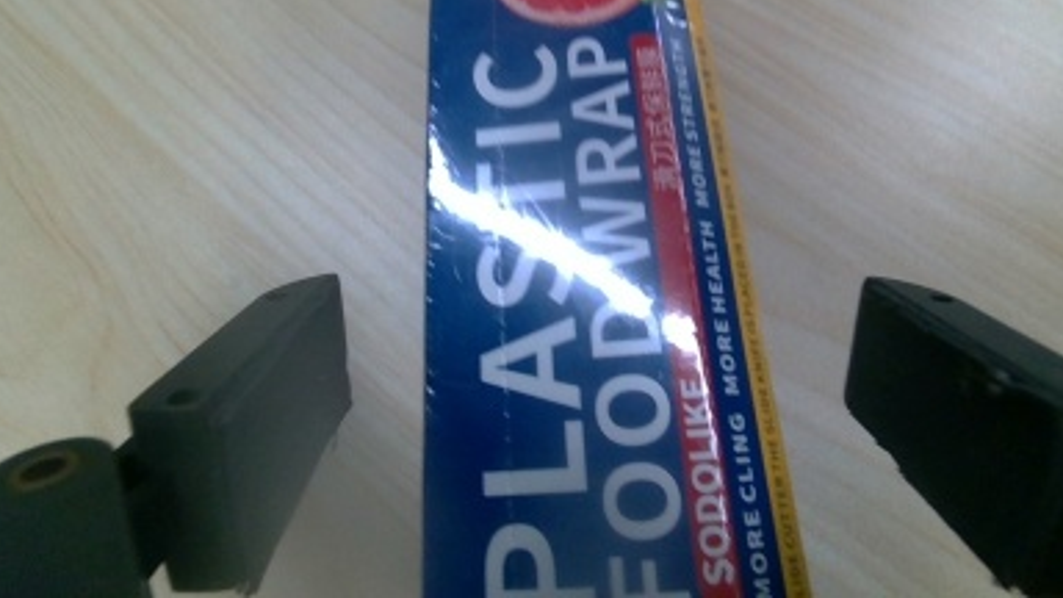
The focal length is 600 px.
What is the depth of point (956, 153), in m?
0.157
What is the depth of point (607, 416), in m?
0.083
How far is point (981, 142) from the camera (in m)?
0.158
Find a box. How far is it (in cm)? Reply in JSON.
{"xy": [579, 278], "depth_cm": 8.9}
